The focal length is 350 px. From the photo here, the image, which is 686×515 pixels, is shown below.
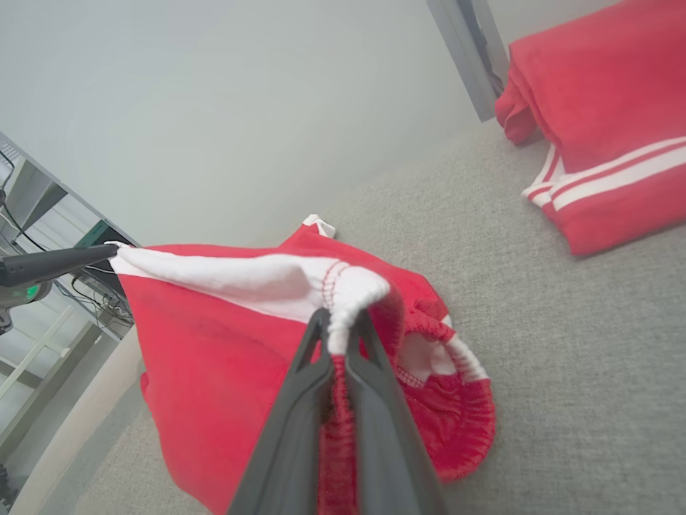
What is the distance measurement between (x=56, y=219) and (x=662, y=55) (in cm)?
266.2

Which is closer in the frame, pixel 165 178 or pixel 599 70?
pixel 599 70

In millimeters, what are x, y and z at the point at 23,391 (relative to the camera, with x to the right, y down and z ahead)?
(-1706, 711, 1735)

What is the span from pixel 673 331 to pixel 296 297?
0.125 m

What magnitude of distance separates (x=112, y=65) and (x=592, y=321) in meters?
0.828

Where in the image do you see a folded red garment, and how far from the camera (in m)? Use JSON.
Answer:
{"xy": [649, 121], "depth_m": 0.160}

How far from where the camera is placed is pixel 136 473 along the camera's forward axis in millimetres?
264

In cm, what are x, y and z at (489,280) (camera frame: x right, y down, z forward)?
(7.1, 1.2, 17.3)

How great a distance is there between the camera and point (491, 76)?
0.542m

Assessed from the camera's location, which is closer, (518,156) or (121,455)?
(518,156)

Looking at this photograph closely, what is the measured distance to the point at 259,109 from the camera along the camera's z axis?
654 millimetres

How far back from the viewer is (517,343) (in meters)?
0.143

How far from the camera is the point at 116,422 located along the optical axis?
36.3 cm

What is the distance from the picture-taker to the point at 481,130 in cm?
31.1

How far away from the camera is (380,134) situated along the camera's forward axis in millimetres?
633

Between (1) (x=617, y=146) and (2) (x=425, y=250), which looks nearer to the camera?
(1) (x=617, y=146)

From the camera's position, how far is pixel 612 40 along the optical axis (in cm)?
19.0

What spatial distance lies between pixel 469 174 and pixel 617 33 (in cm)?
10.5
